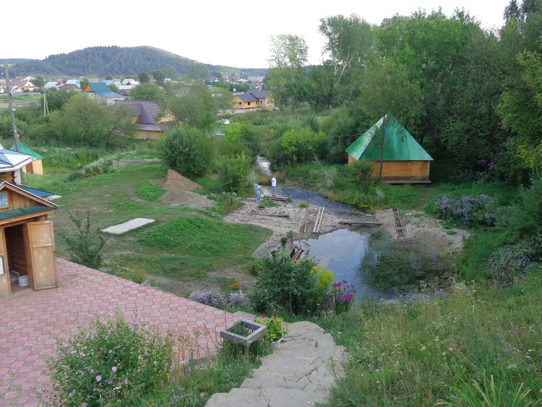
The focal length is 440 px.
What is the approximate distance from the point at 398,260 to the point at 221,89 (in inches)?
1623

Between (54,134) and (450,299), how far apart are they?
124 ft

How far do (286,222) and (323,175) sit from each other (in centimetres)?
747

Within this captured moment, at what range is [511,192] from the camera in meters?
17.4

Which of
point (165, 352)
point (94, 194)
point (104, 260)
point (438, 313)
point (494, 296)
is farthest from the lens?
point (94, 194)

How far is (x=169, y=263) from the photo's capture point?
12.4 metres

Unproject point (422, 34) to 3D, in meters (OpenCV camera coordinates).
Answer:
(8.66, -9.67, 24.51)

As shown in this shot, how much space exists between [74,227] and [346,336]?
12315 millimetres

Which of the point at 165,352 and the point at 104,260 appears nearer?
the point at 165,352

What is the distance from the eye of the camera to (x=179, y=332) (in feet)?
23.7

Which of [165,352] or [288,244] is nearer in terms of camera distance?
[165,352]

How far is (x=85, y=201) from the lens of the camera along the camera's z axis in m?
19.4

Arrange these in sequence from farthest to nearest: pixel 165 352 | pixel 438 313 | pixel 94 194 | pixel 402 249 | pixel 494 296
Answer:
pixel 94 194
pixel 402 249
pixel 494 296
pixel 438 313
pixel 165 352

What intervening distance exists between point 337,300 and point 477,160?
15.3 m

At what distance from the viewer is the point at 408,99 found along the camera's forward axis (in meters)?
20.8

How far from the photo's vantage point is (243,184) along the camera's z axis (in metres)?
21.8

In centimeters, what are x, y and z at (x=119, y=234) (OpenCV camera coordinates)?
(-500, 102, 1475)

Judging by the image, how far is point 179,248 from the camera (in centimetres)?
1383

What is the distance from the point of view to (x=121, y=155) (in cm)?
3264

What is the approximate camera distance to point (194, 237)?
578 inches

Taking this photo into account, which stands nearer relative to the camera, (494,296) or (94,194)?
(494,296)

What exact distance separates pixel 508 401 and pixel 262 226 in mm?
14000

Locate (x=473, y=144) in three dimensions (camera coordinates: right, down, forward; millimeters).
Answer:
(9741, -2828, 20410)
